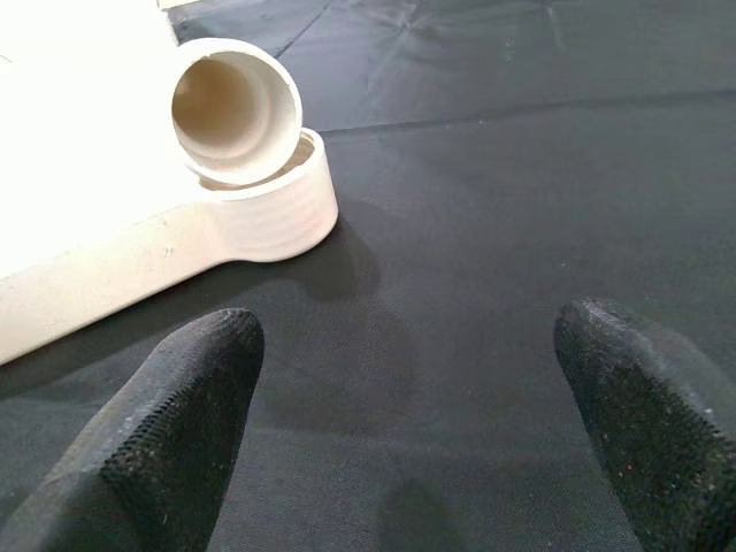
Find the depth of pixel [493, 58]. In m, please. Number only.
0.393
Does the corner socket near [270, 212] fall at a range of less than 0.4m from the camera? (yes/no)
yes
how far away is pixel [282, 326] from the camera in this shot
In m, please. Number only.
0.215
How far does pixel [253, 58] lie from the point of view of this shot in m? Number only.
0.204
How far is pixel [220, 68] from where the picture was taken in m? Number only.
0.214
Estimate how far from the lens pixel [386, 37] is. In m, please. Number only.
0.489
